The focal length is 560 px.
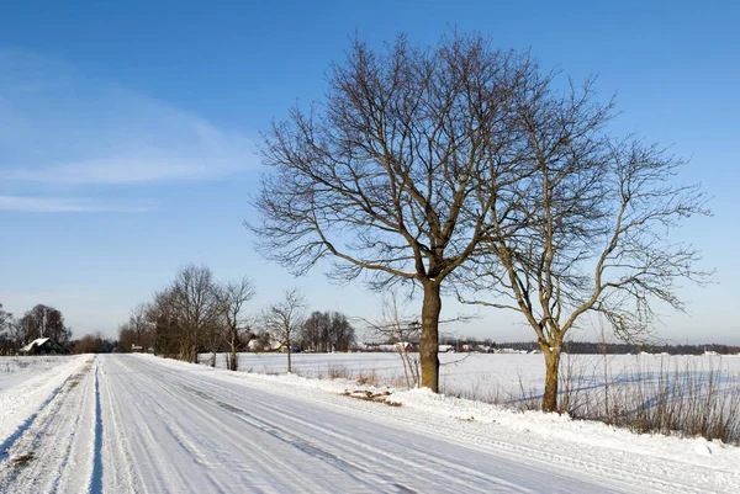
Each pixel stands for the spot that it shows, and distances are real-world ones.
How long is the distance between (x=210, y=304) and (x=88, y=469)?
52388 millimetres

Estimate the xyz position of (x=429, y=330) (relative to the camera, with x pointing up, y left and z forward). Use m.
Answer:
(-2.27, -1.62, 15.24)

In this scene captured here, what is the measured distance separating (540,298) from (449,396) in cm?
470

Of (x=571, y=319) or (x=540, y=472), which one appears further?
(x=571, y=319)

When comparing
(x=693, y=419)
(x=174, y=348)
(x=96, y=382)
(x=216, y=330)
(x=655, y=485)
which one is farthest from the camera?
(x=174, y=348)

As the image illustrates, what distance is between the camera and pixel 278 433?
9.28 meters

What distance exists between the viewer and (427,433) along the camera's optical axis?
9.44 metres

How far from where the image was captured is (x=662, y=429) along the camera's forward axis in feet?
33.2

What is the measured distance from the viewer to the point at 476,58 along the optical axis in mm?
13516

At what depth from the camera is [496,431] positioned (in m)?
9.73

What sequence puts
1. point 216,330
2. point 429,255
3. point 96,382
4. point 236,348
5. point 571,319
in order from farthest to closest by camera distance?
point 216,330
point 236,348
point 96,382
point 429,255
point 571,319

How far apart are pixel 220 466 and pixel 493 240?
30.0ft

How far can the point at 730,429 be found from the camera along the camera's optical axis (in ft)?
32.6

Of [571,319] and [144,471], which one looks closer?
[144,471]

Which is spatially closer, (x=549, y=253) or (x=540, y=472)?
(x=540, y=472)

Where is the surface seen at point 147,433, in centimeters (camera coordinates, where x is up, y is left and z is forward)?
(-310, 371, 941)

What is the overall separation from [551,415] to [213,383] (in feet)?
49.2

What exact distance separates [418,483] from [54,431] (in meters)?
7.20

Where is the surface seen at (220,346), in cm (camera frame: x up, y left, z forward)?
(-1005, 1508, 5678)

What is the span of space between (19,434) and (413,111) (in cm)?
1106

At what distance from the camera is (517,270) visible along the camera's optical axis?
13.8 meters

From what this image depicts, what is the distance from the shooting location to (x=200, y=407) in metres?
13.4

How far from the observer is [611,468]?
22.1ft
